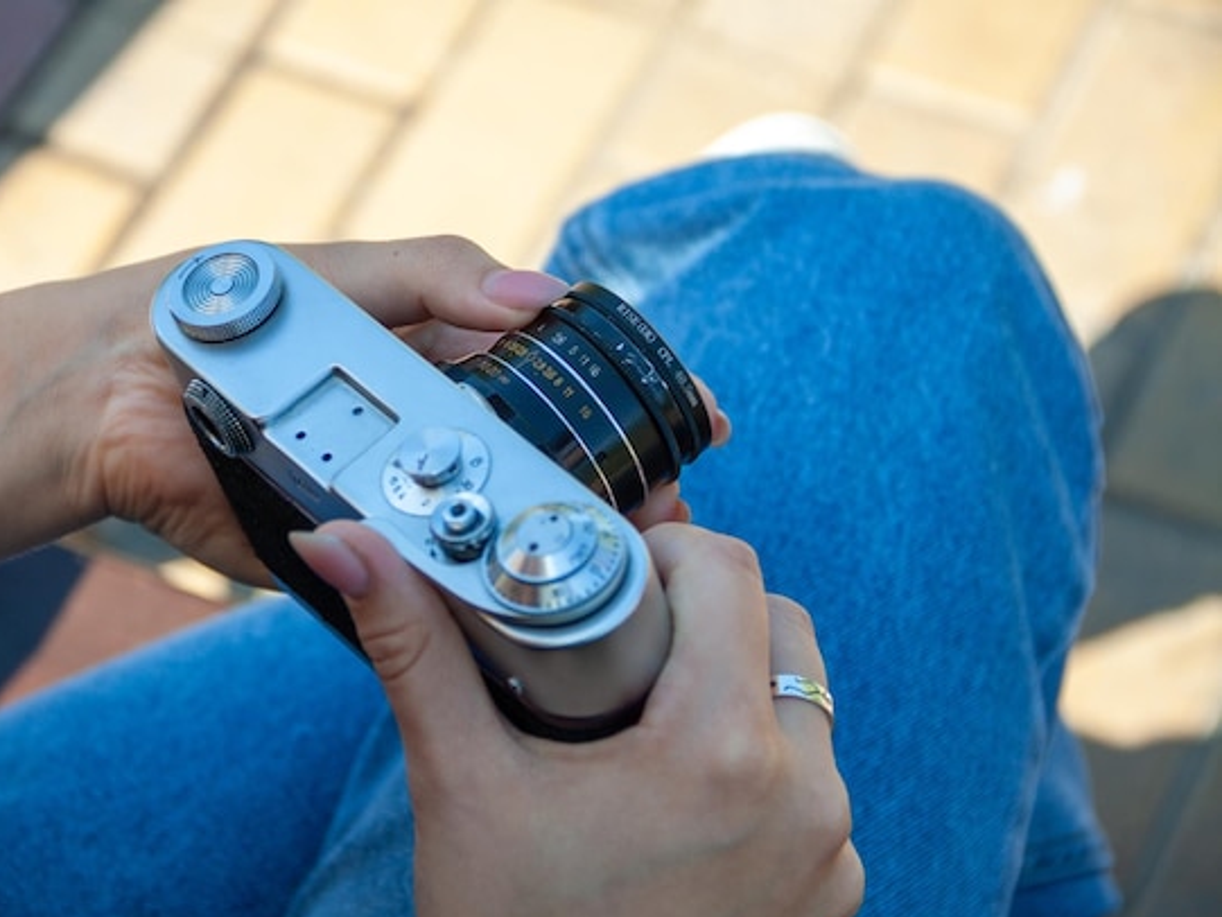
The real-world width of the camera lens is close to 0.049 m.
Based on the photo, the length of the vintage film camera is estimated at 0.123 m.
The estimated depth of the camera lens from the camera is 0.543 m.
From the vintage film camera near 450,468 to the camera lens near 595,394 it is 0.052 m.
